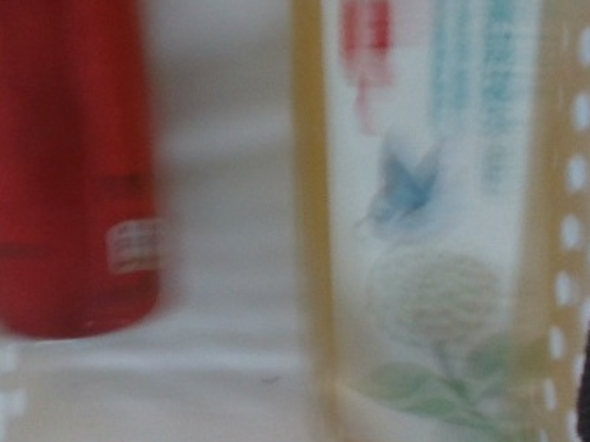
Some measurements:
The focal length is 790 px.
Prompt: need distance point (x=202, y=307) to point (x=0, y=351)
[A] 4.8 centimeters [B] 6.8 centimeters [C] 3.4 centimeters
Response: B

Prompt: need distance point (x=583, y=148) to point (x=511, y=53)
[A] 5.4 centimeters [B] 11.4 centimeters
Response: A

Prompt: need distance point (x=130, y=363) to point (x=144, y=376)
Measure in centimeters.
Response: 0.7 centimeters

